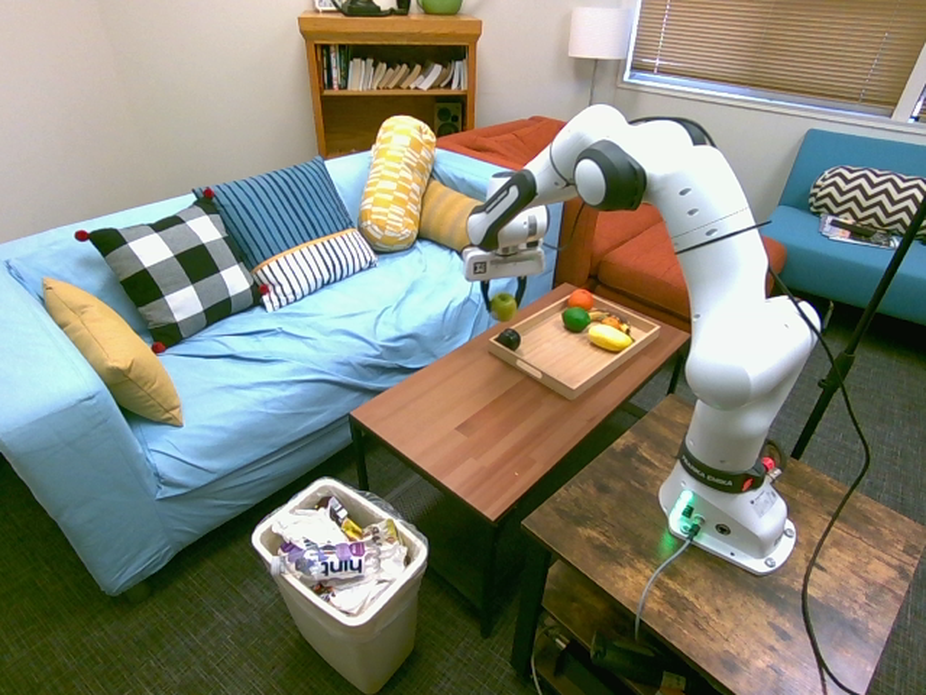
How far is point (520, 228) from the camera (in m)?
1.198
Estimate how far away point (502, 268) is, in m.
1.384
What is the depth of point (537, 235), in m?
1.232
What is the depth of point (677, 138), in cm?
84.8
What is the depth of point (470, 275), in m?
1.378
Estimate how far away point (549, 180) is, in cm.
102.5
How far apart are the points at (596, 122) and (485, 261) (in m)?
0.505
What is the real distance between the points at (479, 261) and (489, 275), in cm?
4.8
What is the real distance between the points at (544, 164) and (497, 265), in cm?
38.1
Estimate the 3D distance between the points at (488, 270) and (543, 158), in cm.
38.9
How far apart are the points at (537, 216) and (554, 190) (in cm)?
17.9
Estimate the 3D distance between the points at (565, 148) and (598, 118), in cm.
7.8
